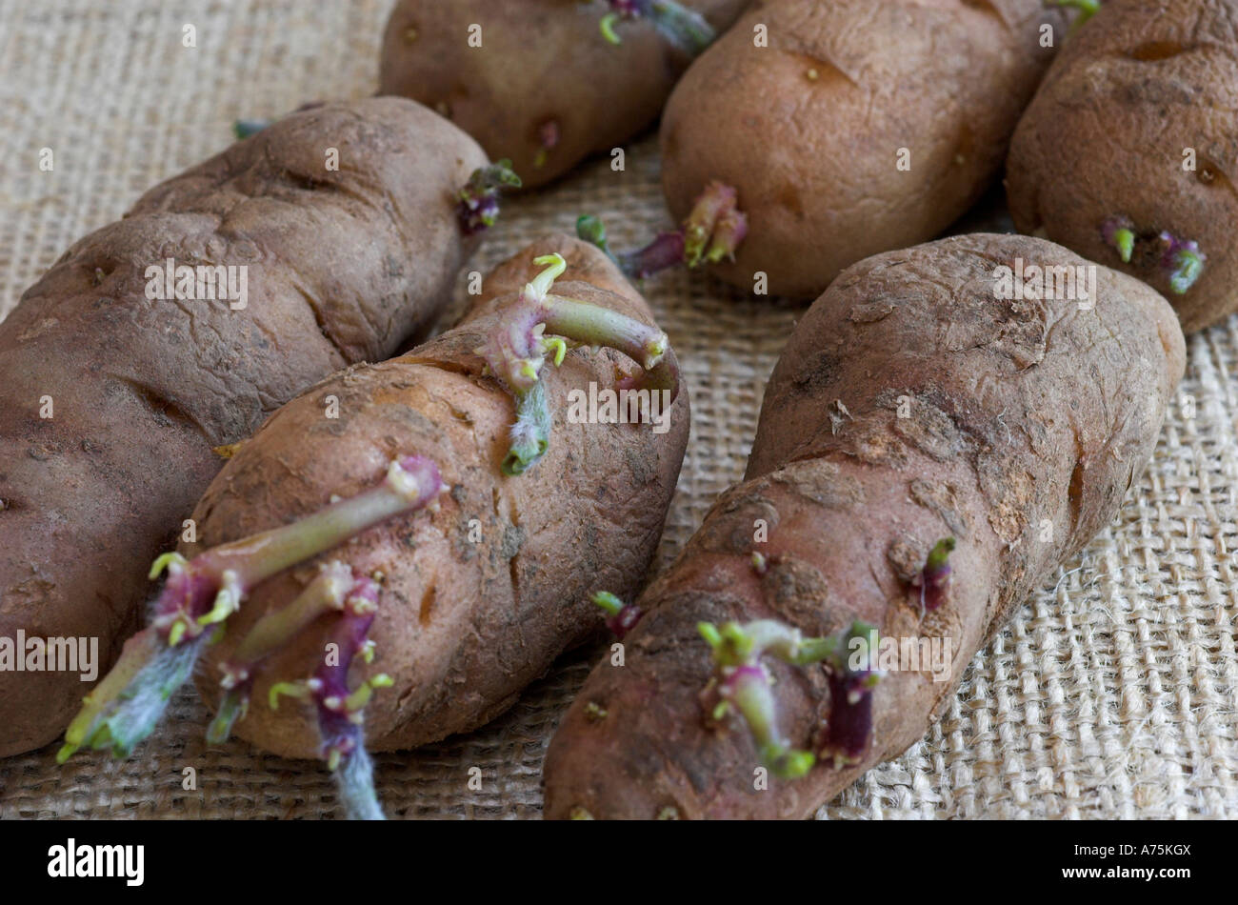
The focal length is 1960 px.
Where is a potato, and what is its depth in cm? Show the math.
Pixel: (867, 521)
Edge pixels: (605, 814), (1114, 273)
Apparent span = √((1114 − 605)² + (814 − 273)²) = 743 px
Physical span ≈ 9.5 cm
Depth = focal length × physical span ÷ apparent span = 1960 × 9.5 ÷ 743 = 25.1 cm
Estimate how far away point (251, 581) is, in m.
0.227
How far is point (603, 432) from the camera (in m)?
0.262
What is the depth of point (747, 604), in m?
0.237
